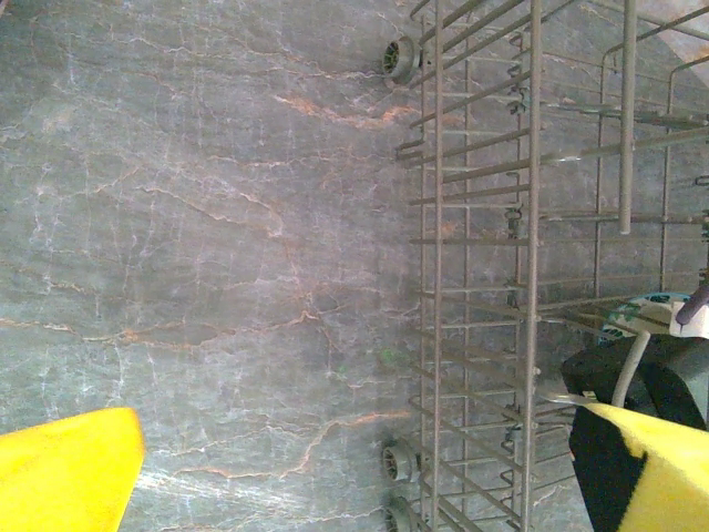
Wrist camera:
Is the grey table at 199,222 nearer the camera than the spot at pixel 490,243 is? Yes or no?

Yes.

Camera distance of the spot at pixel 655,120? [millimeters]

That's 508 millimeters.

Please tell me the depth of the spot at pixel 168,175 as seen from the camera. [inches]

The depth is 11.8 inches.

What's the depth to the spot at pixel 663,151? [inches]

It's roughly 20.8 inches from the lens.

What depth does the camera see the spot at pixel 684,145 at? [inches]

The camera is 21.5 inches from the spot at pixel 684,145.

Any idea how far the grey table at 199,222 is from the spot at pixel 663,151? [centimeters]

Best guess: 54.9 centimeters.

